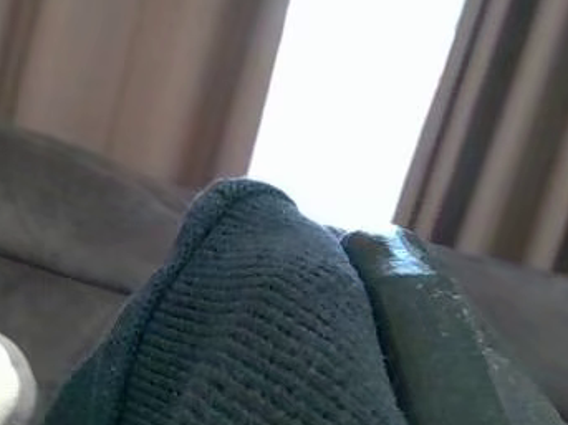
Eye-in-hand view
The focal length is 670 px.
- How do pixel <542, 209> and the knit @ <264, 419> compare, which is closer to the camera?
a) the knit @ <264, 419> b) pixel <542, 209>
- a) the knit @ <264, 419>
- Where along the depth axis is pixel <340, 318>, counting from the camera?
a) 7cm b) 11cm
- a) 7cm
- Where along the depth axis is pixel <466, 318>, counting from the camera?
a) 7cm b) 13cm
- a) 7cm
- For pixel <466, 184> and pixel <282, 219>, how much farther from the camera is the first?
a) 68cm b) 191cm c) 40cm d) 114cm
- d) 114cm
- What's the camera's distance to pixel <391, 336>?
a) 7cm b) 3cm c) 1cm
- a) 7cm
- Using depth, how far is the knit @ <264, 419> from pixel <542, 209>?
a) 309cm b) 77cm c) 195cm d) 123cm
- d) 123cm
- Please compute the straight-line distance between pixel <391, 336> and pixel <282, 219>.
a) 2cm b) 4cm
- a) 2cm
